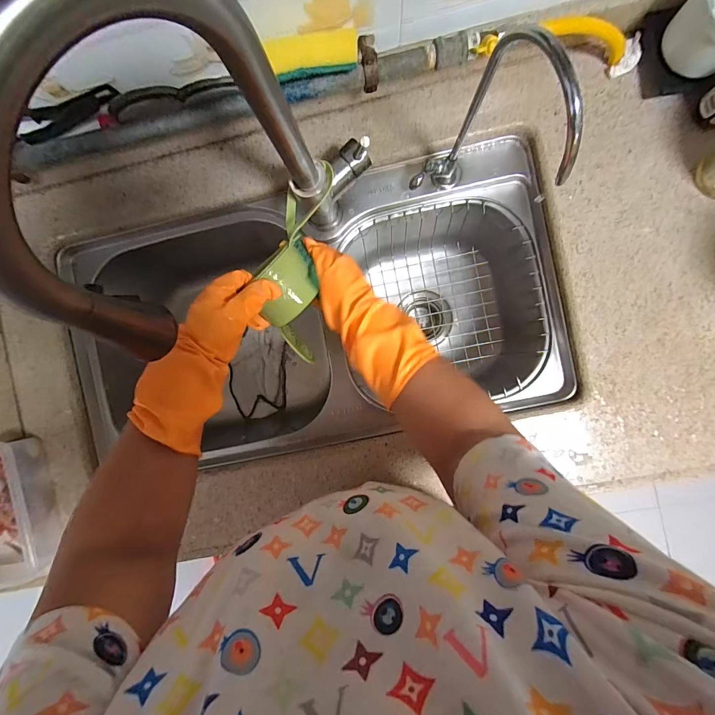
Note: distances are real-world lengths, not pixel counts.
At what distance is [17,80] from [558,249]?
20.54 inches

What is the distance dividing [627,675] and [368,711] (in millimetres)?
110

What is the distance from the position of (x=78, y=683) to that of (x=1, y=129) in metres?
0.27

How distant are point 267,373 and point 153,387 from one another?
390 millimetres

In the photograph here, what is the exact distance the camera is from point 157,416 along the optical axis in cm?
31.6

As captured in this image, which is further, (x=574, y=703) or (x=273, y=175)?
(x=273, y=175)

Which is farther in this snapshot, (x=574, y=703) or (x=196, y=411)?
(x=196, y=411)

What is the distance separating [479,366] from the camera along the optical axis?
0.59m

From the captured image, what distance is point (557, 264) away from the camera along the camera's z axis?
1.546 ft

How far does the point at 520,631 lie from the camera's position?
162 mm

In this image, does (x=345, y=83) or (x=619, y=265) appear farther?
(x=619, y=265)

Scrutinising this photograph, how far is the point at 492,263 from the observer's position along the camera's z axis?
1.956 feet

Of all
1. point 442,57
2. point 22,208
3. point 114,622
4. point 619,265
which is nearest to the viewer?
point 114,622

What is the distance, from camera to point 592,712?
0.13m

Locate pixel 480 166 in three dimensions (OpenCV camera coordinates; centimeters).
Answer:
(17.2, -26.7, 48.4)

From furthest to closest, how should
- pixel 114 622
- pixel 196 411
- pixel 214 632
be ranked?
pixel 196 411, pixel 114 622, pixel 214 632

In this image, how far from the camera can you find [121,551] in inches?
10.10

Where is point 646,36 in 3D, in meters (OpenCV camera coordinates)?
(0.353, -0.392, 0.423)

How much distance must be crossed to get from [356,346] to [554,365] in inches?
12.15

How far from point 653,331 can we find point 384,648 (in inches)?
19.75

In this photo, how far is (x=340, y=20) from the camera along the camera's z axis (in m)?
0.38

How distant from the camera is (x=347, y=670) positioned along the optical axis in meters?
0.18

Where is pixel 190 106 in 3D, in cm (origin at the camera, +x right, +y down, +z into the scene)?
(-19.4, -29.1, 40.2)
